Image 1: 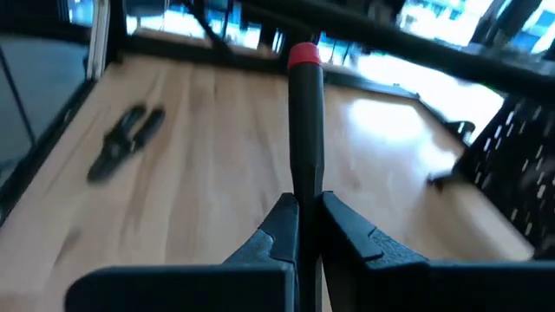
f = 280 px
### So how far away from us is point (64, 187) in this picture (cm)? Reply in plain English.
From the viewpoint of this photo, point (64, 187) is 29.6 cm away.

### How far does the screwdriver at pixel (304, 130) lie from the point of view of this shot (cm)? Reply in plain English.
The screwdriver at pixel (304, 130) lies at roughly 10.0 cm from the camera.

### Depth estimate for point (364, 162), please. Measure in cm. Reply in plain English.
Point (364, 162) appears at a camera distance of 47.6 cm.

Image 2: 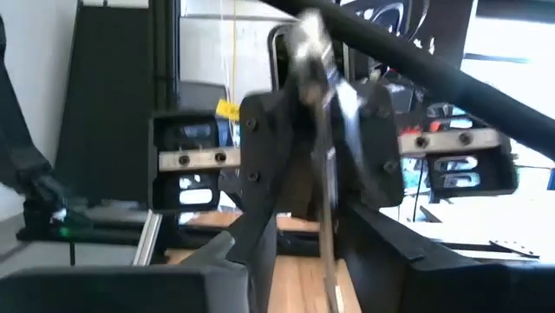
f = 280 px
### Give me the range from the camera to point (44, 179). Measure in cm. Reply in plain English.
The camera depth at point (44, 179) is 50.3 cm.

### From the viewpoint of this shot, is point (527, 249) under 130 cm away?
yep

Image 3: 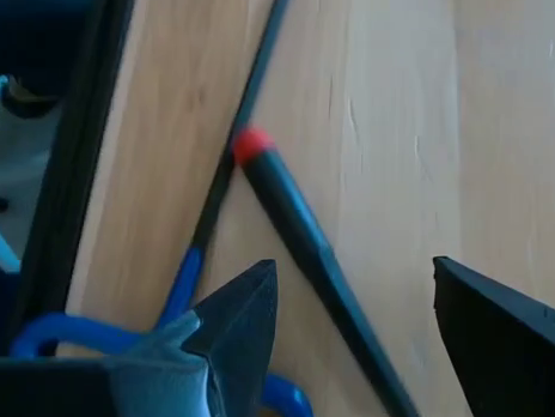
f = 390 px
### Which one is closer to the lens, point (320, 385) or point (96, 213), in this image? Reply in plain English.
For point (320, 385) versus point (96, 213), closer to the camera is point (320, 385).

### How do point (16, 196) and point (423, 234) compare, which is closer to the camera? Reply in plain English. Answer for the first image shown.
Looking at point (16, 196) and point (423, 234), what sits nearer the lens is point (16, 196).

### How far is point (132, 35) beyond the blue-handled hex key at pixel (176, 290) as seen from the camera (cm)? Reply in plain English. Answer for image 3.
The range offset of point (132, 35) beyond the blue-handled hex key at pixel (176, 290) is 3.8 cm.

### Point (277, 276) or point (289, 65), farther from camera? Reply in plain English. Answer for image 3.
Between point (289, 65) and point (277, 276), the one that lies farther from the camera is point (289, 65).

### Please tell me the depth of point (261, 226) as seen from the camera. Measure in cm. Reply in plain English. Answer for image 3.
The distance between the lens and point (261, 226) is 14.3 cm.

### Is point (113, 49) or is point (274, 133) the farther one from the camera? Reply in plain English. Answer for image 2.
Of point (113, 49) and point (274, 133), the one with the larger depth is point (113, 49).

